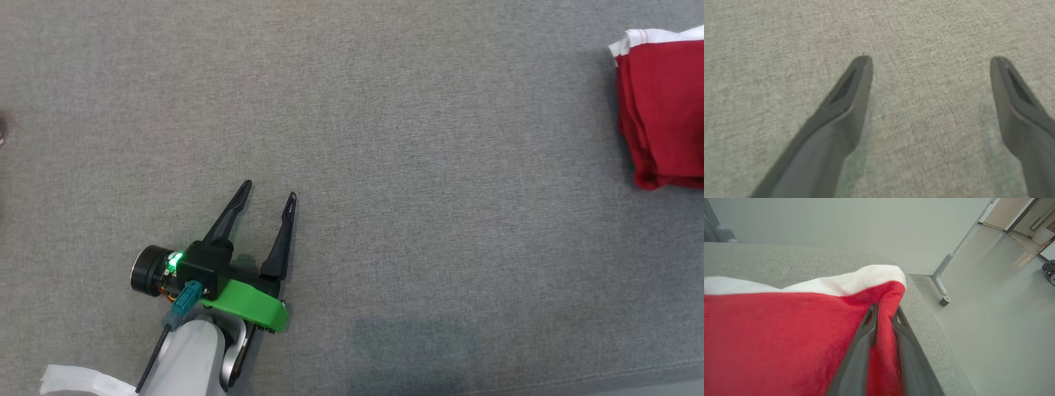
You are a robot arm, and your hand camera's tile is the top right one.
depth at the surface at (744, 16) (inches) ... 5.6
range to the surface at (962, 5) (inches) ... 5.9
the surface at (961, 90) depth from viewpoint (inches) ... 4.6
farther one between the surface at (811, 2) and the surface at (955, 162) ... surface at (811, 2)
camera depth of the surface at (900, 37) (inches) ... 5.3
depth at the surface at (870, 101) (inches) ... 4.5
